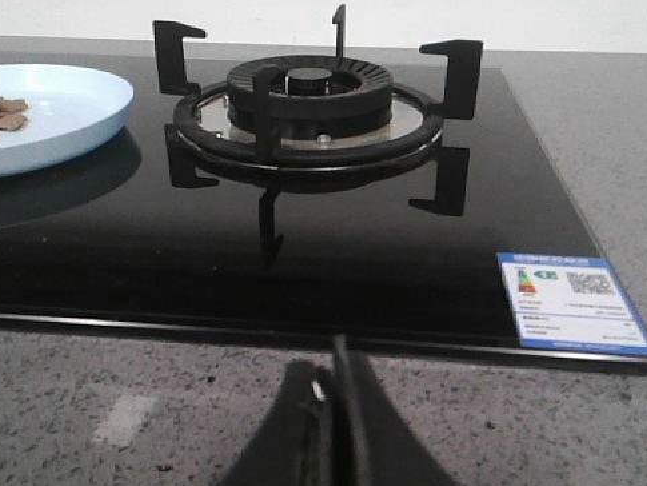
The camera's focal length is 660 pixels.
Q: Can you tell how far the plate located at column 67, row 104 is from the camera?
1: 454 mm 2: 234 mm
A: 1
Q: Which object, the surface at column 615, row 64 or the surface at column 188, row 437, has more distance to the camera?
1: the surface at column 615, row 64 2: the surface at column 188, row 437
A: 1
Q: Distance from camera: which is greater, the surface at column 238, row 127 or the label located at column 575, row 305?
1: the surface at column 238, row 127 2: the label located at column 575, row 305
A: 1
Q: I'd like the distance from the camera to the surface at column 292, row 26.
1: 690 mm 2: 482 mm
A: 1
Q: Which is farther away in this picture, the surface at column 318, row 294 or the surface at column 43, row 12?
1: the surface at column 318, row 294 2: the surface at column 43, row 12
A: 2
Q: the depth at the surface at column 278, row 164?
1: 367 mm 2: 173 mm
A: 1
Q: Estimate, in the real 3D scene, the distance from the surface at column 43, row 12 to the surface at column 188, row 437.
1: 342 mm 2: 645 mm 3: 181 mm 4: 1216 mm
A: 2
